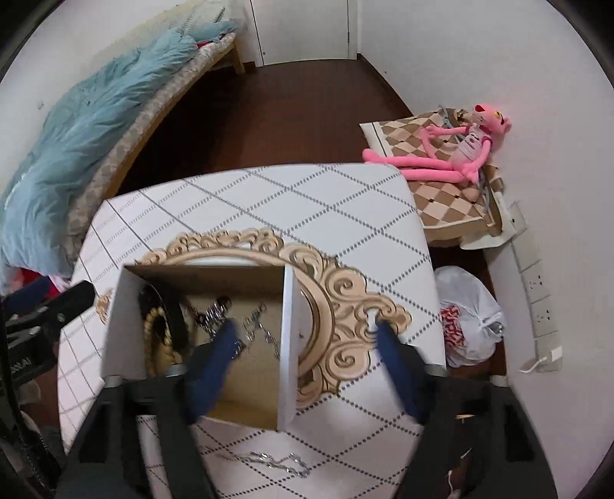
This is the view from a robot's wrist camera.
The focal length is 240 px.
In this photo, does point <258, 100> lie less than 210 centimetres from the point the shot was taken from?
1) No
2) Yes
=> 2
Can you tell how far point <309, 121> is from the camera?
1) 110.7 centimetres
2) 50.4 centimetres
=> 1
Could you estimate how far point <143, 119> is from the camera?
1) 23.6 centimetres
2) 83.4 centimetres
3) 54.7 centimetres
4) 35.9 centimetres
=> 3
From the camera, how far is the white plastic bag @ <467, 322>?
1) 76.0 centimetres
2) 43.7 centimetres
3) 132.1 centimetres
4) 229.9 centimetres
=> 2
